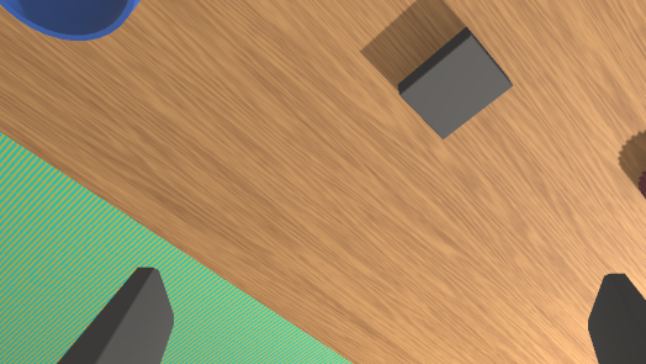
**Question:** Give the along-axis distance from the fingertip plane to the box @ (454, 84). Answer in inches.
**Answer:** The box @ (454, 84) is 11.4 inches ahead.

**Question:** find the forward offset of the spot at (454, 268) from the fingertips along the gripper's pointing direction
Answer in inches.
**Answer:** Close to 12.0 inches.

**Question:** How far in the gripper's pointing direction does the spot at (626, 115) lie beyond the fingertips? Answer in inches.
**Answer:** Approximately 12.5 inches.

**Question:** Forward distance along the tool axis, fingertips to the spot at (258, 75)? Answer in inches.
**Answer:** About 12.0 inches.

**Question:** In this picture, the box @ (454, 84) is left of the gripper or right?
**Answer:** Confirmed: right.

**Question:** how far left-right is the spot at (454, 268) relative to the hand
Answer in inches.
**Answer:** Roughly 2.5 inches to the right for the spot at (454, 268).

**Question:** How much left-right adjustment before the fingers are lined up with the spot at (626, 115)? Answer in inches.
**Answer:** My estimate is 7.8 inches to the right.

